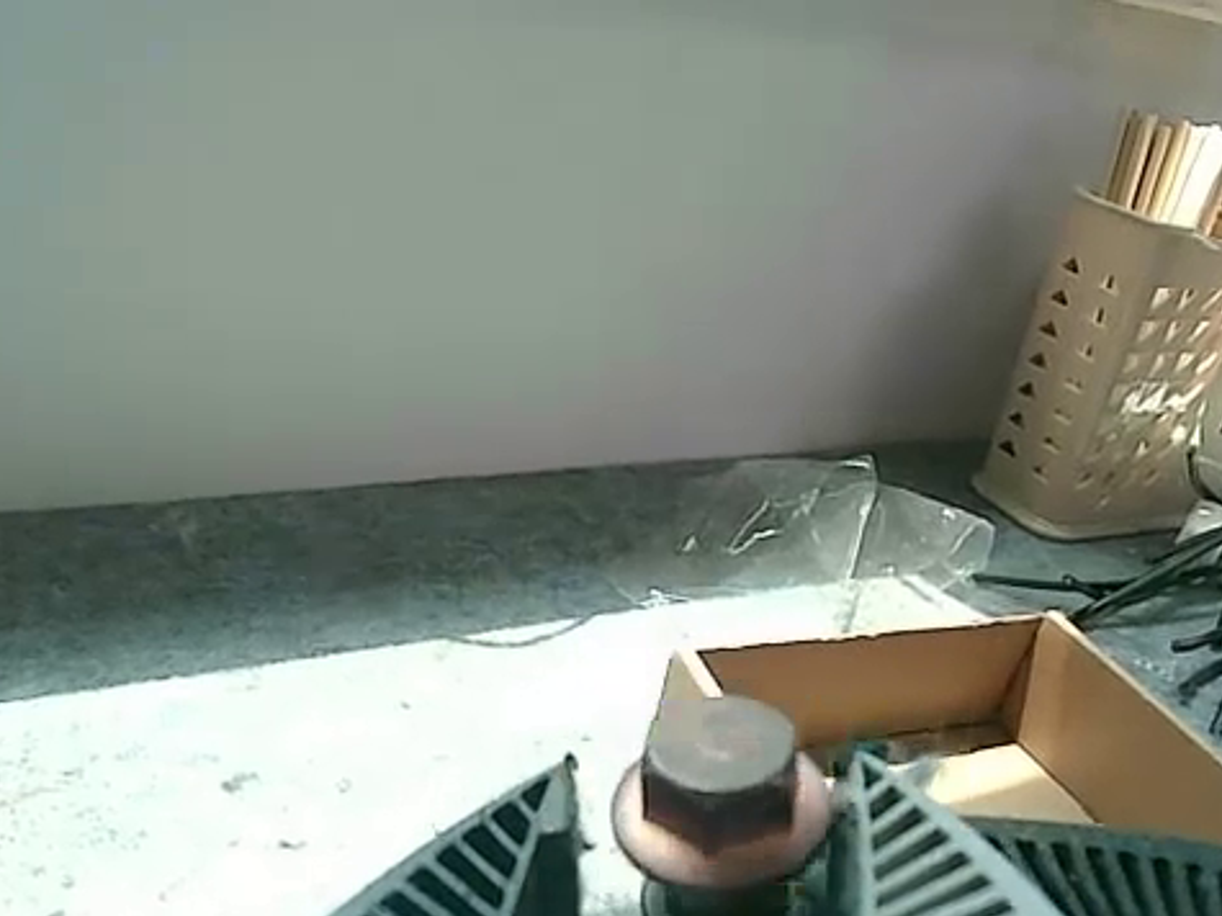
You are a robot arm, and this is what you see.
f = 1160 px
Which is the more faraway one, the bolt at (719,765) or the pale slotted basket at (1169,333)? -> The pale slotted basket, it's more distant.
